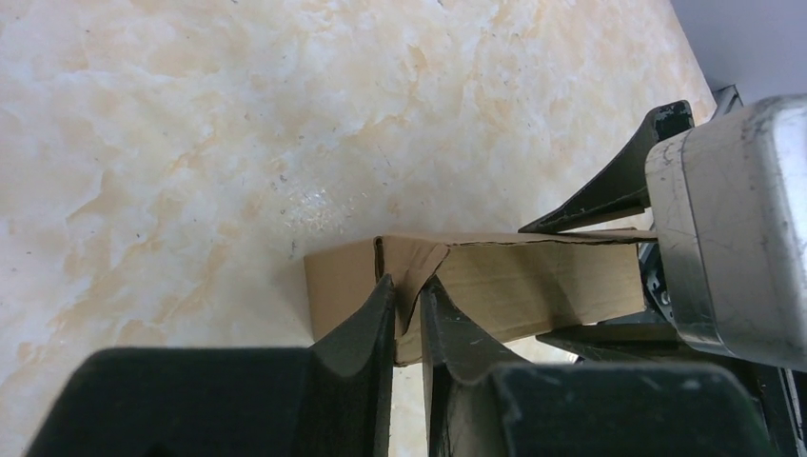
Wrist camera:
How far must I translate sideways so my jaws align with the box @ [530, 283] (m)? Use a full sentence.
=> Taken left-right from the claw, the box @ [530, 283] is located 0.058 metres to the right.
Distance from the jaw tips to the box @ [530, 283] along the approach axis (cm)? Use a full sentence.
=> Counting only the direction the gripper points, the box @ [530, 283] is ahead of the jaw tips by 2.6 centimetres.
